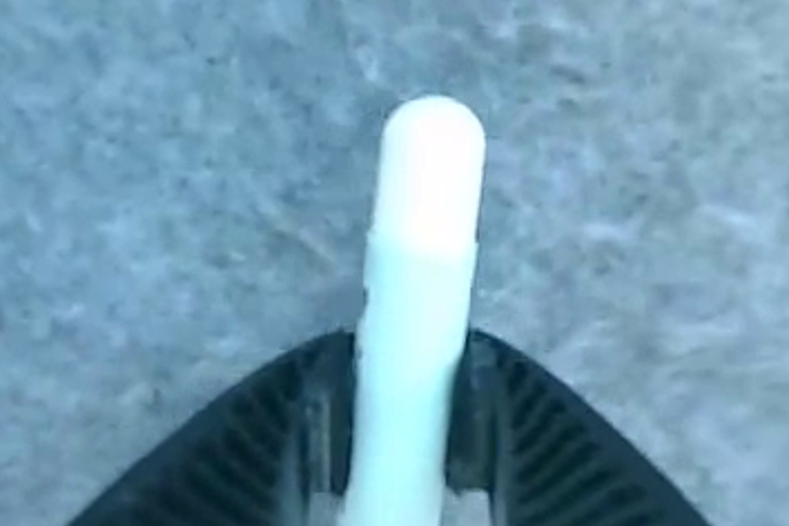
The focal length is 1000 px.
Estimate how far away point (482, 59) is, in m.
0.13
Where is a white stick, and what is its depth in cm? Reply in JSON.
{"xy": [422, 248], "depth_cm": 11.9}
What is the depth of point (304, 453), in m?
0.11
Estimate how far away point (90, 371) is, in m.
0.14
